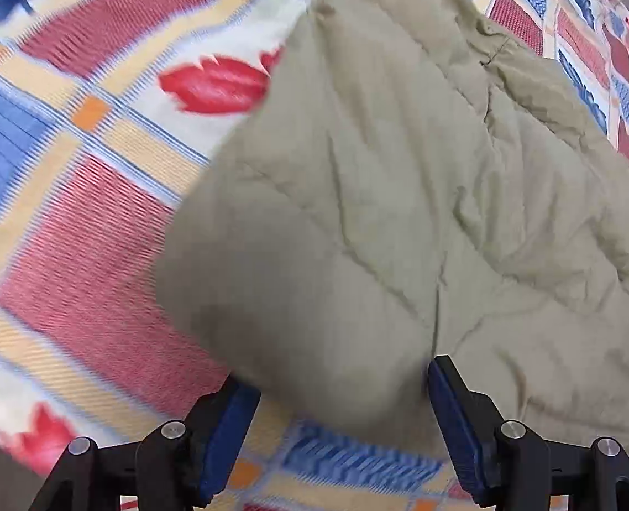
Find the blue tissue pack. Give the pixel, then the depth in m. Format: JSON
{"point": null, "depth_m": null}
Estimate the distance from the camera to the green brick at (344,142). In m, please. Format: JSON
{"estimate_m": null}
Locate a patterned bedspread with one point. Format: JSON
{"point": [66, 146]}
